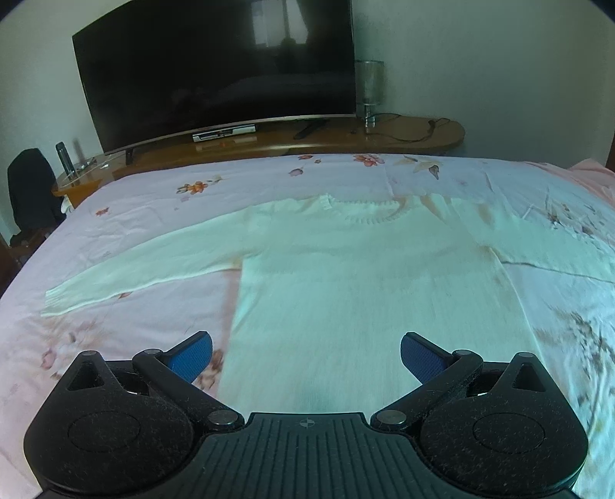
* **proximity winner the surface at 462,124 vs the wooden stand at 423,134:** wooden stand at 423,134
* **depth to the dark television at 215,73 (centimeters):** 86.6
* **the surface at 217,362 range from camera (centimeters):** 29.2
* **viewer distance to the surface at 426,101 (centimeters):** 108.9
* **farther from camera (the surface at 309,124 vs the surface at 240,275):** surface at 309,124
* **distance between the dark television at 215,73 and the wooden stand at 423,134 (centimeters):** 82.0
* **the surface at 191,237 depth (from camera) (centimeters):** 45.7
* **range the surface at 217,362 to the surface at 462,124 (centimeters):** 142.5
